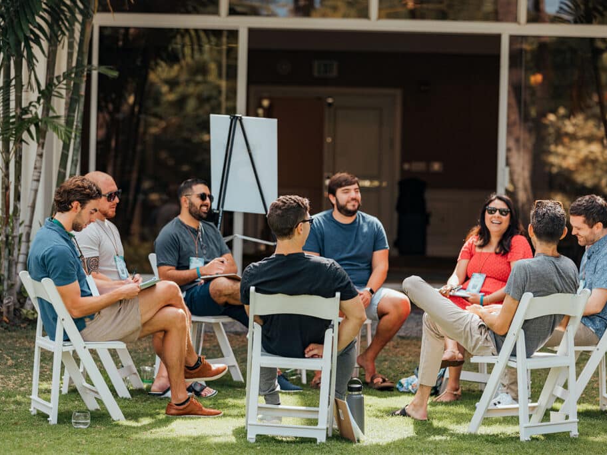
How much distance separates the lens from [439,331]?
8.09 metres

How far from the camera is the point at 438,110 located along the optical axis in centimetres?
2503

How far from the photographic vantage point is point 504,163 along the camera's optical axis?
1522 centimetres

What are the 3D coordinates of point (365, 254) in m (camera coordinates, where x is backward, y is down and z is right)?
(-10.14, 0.15, 0.34)

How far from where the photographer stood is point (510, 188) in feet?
49.9

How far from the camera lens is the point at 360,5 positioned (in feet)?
49.3

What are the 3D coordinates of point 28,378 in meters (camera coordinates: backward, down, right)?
(-9.65, 0.78, -1.42)

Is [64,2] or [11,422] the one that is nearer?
[11,422]

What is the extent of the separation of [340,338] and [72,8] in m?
5.14

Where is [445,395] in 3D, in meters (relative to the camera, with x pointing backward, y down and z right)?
(-9.00, 0.81, 0.69)

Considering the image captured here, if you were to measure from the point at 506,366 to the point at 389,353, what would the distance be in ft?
11.7

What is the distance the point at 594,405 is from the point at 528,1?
675 cm

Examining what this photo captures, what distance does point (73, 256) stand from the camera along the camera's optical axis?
769 cm

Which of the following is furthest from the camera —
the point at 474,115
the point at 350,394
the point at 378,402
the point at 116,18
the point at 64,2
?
the point at 474,115

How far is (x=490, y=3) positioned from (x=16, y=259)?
482 centimetres

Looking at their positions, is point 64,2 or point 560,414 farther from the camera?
point 64,2

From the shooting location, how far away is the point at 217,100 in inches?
595

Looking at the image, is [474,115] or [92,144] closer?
[92,144]

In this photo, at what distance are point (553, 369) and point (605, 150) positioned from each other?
795cm

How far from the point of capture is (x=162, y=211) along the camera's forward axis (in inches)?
600

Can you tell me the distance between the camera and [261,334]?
7.37 m

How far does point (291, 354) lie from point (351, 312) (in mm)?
288

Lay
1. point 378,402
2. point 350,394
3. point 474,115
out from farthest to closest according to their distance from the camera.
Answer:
point 474,115 > point 378,402 > point 350,394
